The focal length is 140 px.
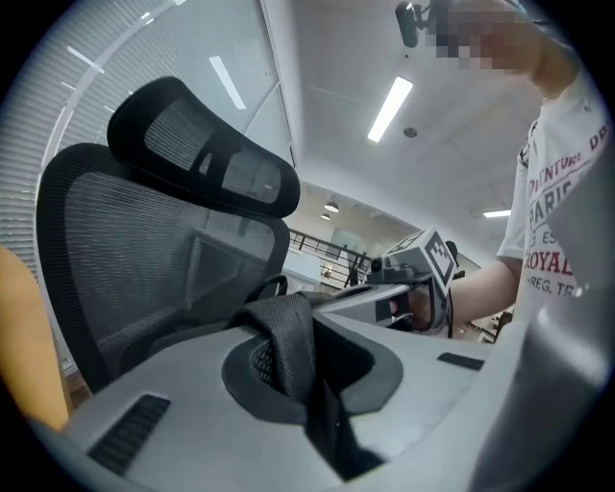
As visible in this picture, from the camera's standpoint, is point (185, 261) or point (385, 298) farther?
point (185, 261)

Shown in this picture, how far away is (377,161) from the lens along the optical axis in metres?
2.750

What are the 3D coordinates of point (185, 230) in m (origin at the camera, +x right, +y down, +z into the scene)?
(-0.224, -0.026, 0.221)

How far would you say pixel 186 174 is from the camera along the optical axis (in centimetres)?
17.8

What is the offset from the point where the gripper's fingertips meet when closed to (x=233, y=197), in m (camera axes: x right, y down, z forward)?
(-0.154, -0.146, 0.150)

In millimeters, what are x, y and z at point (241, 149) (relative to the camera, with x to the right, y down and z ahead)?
(-137, -198, 256)

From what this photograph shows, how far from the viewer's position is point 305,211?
4570 mm

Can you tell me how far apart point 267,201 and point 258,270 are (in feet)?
0.602

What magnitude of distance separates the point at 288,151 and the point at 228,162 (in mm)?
2429

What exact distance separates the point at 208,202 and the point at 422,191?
402.5cm

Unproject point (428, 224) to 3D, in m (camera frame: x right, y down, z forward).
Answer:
(2.937, -0.488, 2.928)

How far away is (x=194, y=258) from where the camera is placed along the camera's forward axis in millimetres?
242

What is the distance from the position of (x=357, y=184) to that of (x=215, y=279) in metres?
3.320

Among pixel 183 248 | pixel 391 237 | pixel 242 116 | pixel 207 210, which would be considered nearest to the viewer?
pixel 183 248

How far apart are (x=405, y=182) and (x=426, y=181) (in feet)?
1.674

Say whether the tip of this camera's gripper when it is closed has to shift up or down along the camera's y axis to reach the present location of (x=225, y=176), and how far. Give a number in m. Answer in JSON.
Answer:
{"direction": "up", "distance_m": 0.183}

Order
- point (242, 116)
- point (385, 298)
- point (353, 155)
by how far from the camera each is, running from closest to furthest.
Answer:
point (385, 298), point (242, 116), point (353, 155)

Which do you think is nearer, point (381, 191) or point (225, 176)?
point (225, 176)

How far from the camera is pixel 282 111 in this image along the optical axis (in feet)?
4.516

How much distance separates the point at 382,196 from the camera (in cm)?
297.5

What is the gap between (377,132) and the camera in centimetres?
172.7

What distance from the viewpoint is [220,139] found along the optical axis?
0.698 ft

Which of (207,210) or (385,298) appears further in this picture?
(207,210)

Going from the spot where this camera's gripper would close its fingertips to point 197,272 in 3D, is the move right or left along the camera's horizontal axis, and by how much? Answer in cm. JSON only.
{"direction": "left", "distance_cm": 22.8}

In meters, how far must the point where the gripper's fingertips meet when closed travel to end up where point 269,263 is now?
0.313

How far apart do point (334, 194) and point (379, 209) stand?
3.490 ft

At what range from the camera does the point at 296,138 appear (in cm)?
216.6
